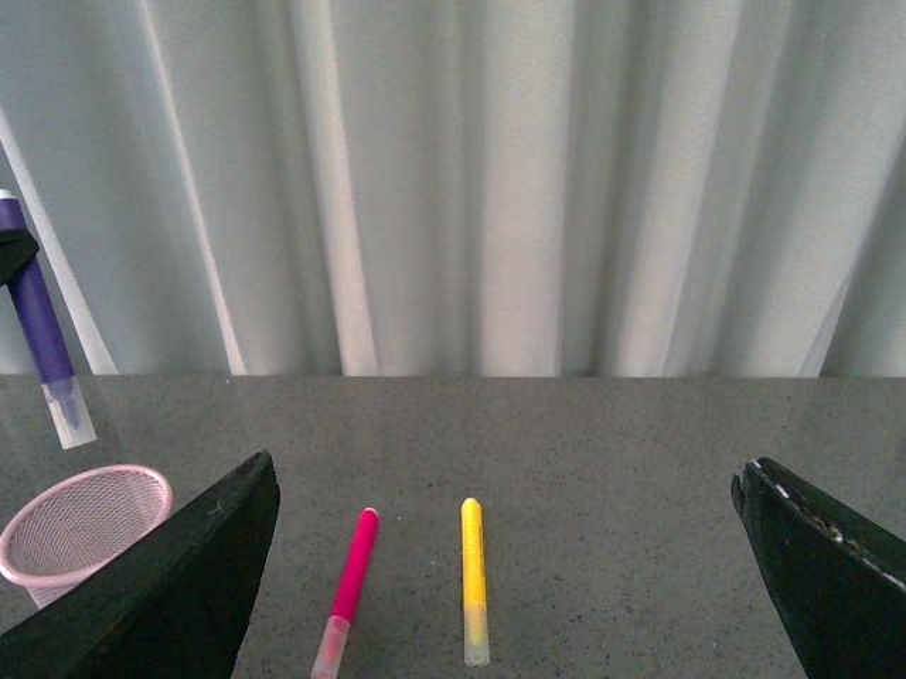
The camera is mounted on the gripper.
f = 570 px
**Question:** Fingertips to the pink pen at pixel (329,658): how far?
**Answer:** 32.0 cm.

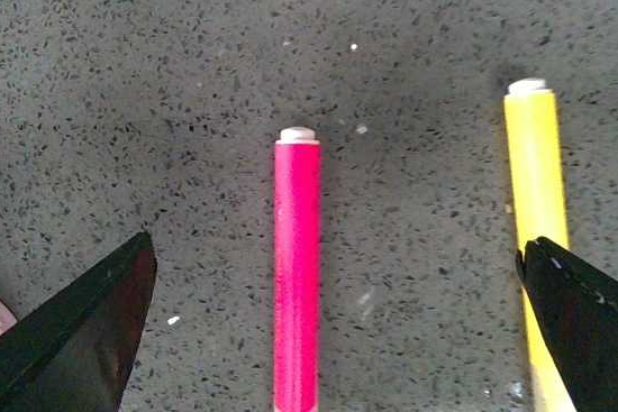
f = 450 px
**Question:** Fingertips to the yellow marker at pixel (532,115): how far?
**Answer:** 9.1 cm.

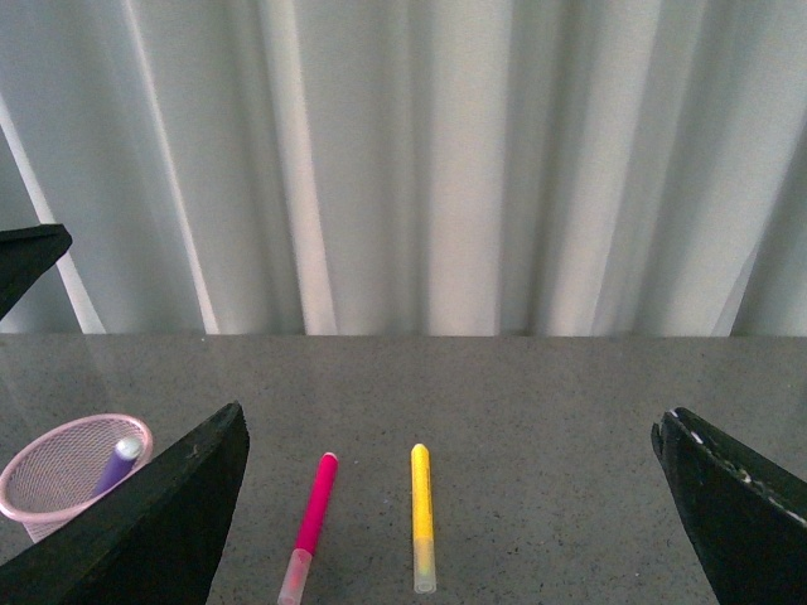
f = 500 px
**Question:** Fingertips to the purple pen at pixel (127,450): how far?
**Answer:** 31.6 cm.

